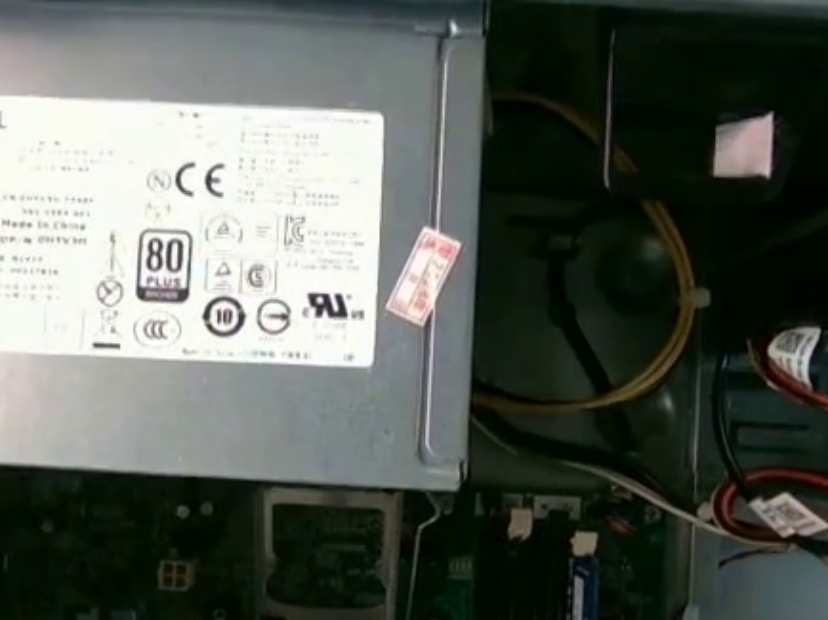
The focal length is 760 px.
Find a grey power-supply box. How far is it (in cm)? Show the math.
Position in the image: (100, 237)
Endpoints: (106, 468), (126, 5)
Apparent span = √((126 − 106)² + (468 − 5)²) = 463 px
Real span ≈ 7.7 cm
Depth = focal length × real span / apparent span = 760 × 7.7 / 463 = 12.6 cm
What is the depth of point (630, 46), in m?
0.13
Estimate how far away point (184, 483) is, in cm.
26.5
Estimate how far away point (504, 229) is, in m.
0.28
